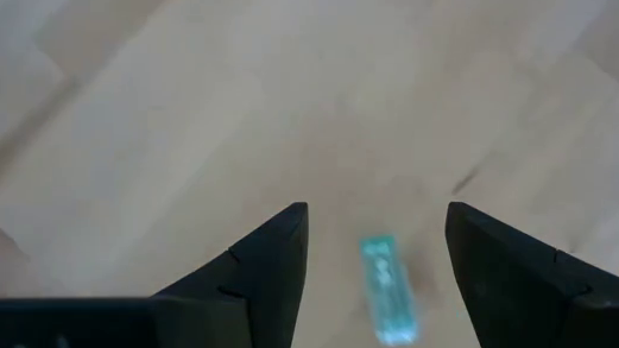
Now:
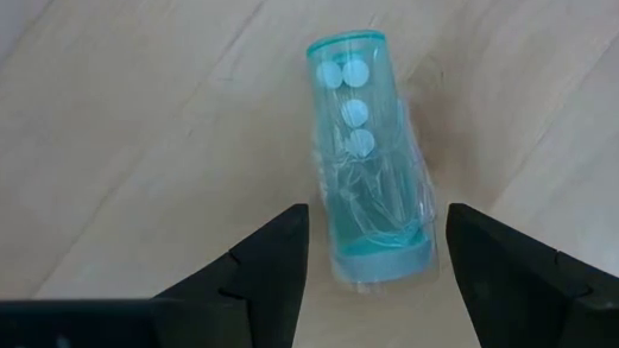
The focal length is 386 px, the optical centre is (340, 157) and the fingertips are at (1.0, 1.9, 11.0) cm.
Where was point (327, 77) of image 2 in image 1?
[370, 250]
